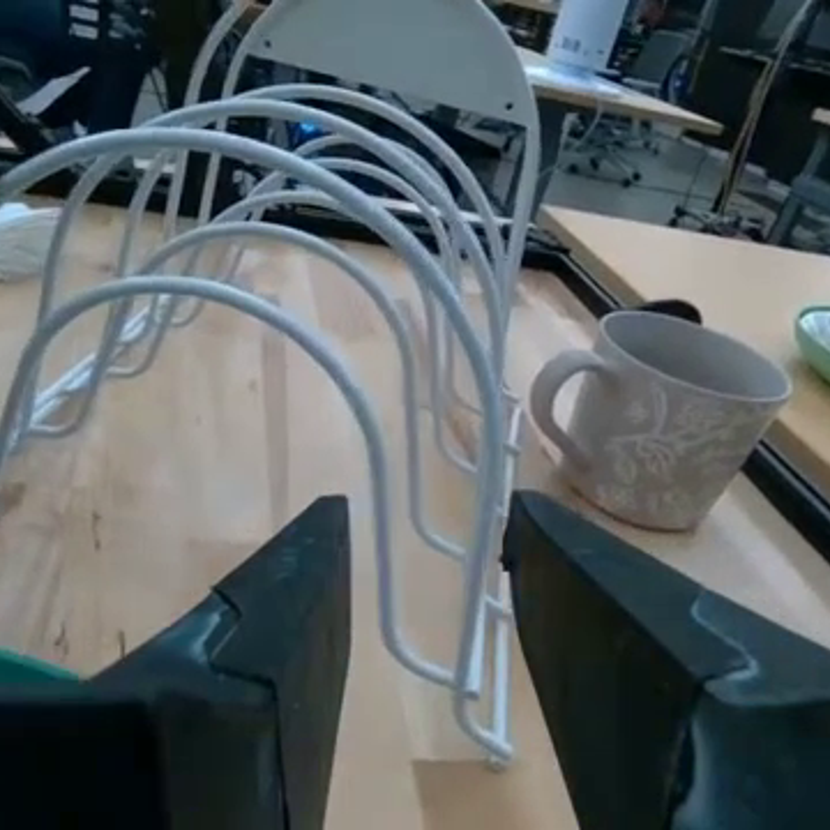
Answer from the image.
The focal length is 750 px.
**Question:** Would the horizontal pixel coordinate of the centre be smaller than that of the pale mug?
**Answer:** Yes

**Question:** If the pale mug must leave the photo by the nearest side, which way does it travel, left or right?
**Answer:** Right

